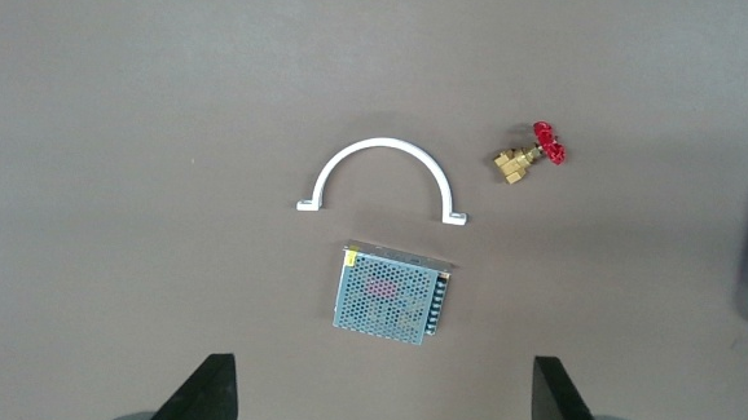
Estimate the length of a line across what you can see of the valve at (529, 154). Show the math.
Actual size: about 6.9 cm
Edges: (502, 172), (556, 138)
Apparent size = sqrt((556 - 502)^2 + (172 - 138)^2) = 64 px
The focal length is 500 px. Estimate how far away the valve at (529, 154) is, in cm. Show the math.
Depth = focal length * actual size / apparent size = 500 * 6.9 / 64 = 53.9 cm
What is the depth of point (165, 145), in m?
0.607
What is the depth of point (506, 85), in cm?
56.9
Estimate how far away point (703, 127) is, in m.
0.566
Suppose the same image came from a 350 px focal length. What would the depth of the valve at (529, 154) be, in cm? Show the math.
Depth = focal length * actual size / apparent size = 350 * 6.9 / 64 = 37.7 cm
